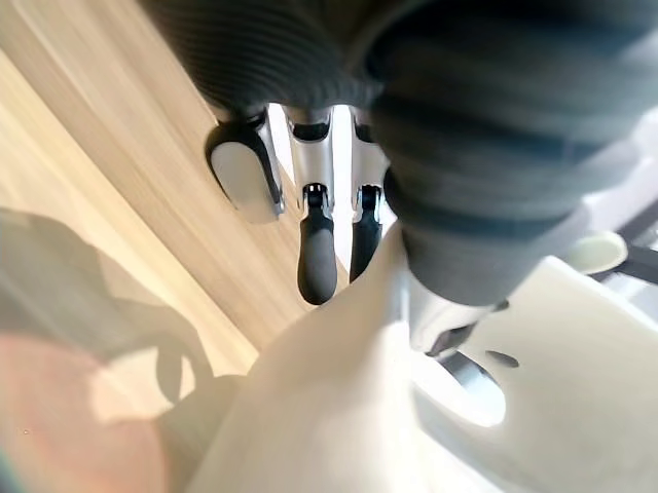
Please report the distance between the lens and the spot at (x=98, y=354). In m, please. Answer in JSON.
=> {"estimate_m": 0.078}
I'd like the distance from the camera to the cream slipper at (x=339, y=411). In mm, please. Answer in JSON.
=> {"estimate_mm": 58}
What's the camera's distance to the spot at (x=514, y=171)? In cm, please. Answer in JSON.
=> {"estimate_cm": 4.8}
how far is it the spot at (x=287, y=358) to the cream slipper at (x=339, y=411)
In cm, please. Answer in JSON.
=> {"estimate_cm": 2.8}
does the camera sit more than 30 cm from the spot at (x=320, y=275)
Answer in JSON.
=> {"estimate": false}
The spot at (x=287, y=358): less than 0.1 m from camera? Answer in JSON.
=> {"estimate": true}
